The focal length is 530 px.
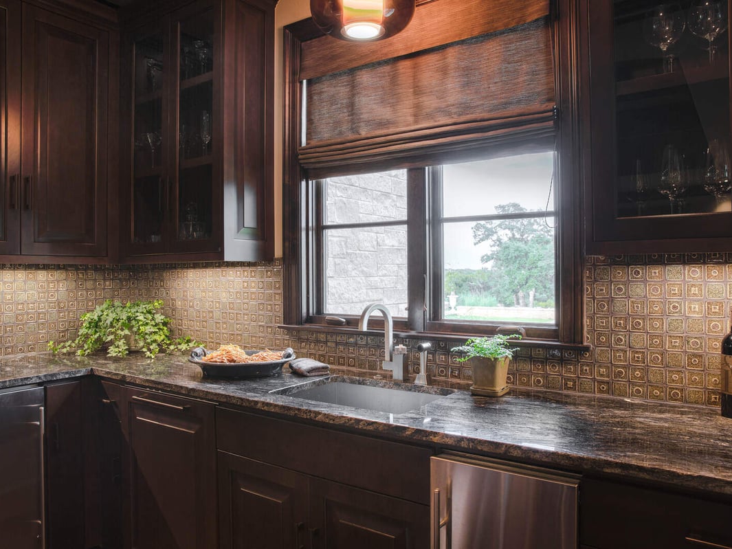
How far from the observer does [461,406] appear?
167 cm

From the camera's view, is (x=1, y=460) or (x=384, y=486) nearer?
(x=384, y=486)

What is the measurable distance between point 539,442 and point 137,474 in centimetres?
175

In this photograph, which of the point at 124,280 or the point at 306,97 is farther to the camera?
the point at 124,280

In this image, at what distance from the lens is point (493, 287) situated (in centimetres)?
207

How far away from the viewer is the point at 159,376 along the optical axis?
7.20ft

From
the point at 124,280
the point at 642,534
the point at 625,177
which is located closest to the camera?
the point at 642,534

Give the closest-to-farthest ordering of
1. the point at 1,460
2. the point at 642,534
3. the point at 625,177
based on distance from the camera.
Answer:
the point at 642,534 < the point at 625,177 < the point at 1,460

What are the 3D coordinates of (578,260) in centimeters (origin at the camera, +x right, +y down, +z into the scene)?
(71, -5, 180)

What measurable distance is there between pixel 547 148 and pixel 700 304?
27.8 inches

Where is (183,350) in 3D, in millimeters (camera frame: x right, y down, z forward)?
(-992, 414, 2871)

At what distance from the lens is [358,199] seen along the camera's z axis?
96.6 inches

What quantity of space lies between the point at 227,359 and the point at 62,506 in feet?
3.42

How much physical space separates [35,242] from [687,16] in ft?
8.97

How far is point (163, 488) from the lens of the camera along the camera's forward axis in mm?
2144

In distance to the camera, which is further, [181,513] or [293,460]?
[181,513]

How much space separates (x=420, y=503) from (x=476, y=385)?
0.50 m

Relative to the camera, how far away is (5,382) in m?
2.13

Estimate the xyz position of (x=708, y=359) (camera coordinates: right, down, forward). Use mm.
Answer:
(1036, 256, 1633)

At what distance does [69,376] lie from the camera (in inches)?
92.5

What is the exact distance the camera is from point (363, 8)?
4.91ft

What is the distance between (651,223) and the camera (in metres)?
1.44

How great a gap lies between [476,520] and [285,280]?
4.87 ft
